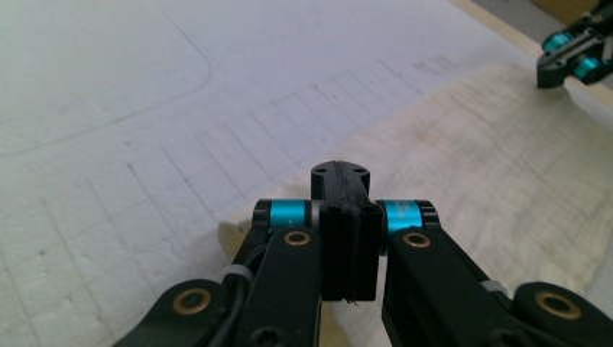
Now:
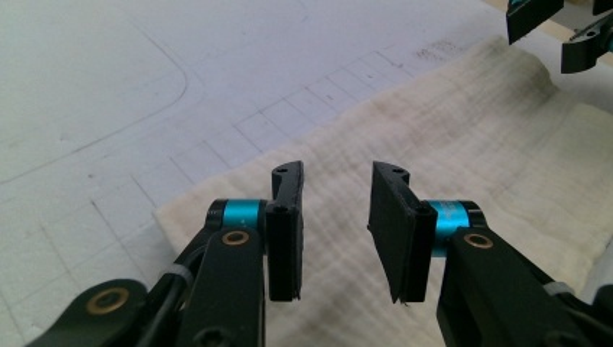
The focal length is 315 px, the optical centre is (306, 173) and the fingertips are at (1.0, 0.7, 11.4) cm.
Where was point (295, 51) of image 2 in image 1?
[307, 52]
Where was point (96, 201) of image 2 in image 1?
[132, 165]
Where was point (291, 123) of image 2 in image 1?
[299, 116]
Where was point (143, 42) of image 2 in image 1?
[174, 32]
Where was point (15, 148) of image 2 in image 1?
[64, 113]
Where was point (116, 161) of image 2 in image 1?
[148, 133]
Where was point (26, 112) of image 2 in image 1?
[73, 83]
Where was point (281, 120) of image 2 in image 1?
[291, 113]
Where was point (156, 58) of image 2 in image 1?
[185, 47]
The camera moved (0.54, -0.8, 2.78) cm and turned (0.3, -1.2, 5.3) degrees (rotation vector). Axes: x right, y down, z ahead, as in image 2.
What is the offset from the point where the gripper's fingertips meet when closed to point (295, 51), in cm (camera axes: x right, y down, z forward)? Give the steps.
In image 1: (307, 52)
Lens distortion: small
With the camera's turn undone = (307, 52) rotated by (-0.3, 1.2, -5.3) degrees = (302, 54)
Shift in x = 302 - 295 = 7 px, too small to triangulate
Depth by eye ~ 23.4 cm
Right of the camera = (x - centre x) * depth / focal length = (295 - 306) * 23.4 / 315 = -0.8 cm
Down from the camera = (y - centre y) * depth / focal length = (51 - 173) * 23.4 / 315 = -9.1 cm
Offset = (right, down, depth) - fingertips = (-0.8, -9.1, 23.4) - (1.0, 0.7, 11.4) = (-1.8, -9.8, 12.0) cm
Between the fingers? no
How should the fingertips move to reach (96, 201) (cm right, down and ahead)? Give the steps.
In image 1: (132, 165)
Lens distortion: small
With the camera's turn undone = (132, 165) rotated by (-0.3, 1.2, -5.3) degrees = (141, 182)
Shift in x = 141 - 96 = 45 px
Pixels from centre = 141 - 306 = -165 px
Depth = (focal length * move right - pixels from centre * move ahead) / shift = (315 * 0.54 - (-165) * 2.78) / 45 = (170.1 - (-458.7)) / 45 = 628.8 / 45 = 14.0 cm
Right of the camera ~ -9.5 cm
Down from the camera ~ 1.3 cm
Offset = (right, down, depth) - fingertips = (-9.5, 1.3, 14.0) - (1.0, 0.7, 11.4) = (-10.5, 0.6, 2.6) cm
Between the fingers? no
